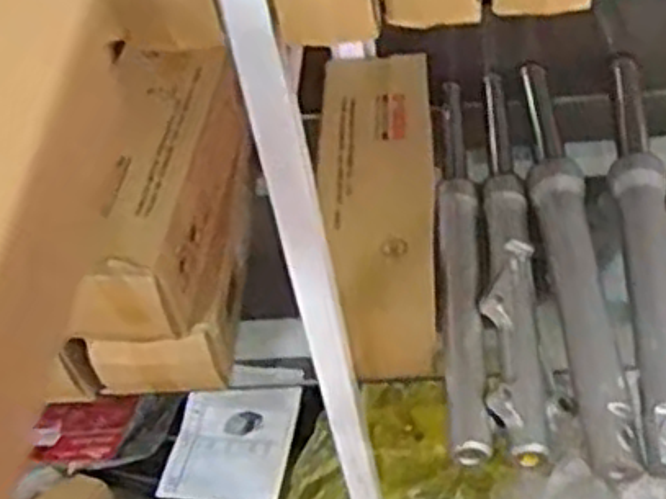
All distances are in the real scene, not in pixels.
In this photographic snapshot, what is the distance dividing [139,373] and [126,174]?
15.9 centimetres

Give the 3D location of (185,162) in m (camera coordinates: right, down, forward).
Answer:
(-0.115, -0.068, 0.764)

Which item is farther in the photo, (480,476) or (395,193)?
(480,476)

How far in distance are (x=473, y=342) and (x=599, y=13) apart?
41.9 centimetres

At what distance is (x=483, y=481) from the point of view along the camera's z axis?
3.509ft

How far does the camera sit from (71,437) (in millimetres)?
1125

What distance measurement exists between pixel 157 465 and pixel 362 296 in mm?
532

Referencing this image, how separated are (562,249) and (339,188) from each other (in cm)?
20.3

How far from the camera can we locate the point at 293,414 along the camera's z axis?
1.161 metres

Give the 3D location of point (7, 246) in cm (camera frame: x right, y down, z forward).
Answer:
(-11.8, -0.1, 35.8)

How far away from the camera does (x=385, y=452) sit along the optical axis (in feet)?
3.592

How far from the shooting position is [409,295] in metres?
0.756

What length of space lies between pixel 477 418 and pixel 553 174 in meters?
0.258

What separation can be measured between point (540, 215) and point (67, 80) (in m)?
0.518

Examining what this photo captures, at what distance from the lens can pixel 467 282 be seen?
2.580 ft

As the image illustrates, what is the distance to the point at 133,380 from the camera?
782 mm

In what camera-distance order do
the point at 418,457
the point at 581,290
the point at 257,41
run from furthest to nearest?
the point at 418,457
the point at 581,290
the point at 257,41

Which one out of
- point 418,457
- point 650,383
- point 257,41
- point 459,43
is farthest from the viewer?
point 418,457

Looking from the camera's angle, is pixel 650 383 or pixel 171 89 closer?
pixel 650 383

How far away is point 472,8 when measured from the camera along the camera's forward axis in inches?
19.60

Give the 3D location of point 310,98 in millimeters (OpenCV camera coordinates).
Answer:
(-22, -149, 952)

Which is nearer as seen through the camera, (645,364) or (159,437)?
(645,364)

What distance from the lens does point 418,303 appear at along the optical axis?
0.756 metres
